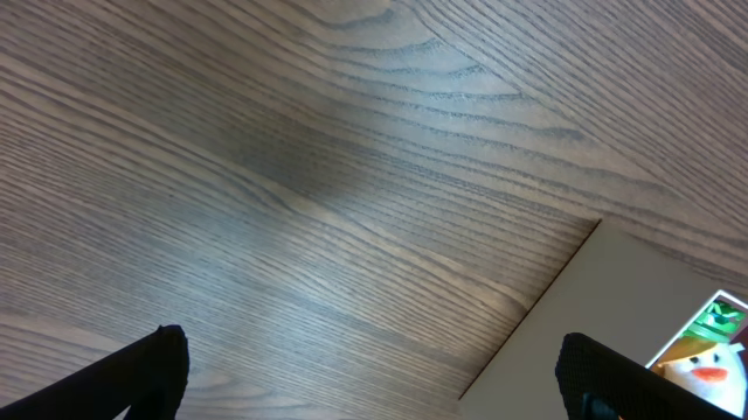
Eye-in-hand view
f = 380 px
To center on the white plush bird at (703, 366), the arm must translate right.
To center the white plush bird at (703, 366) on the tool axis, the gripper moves 24.2 centimeters to the right and 15.3 centimeters down.
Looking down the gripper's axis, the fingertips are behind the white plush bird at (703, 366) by 12.8 centimeters.
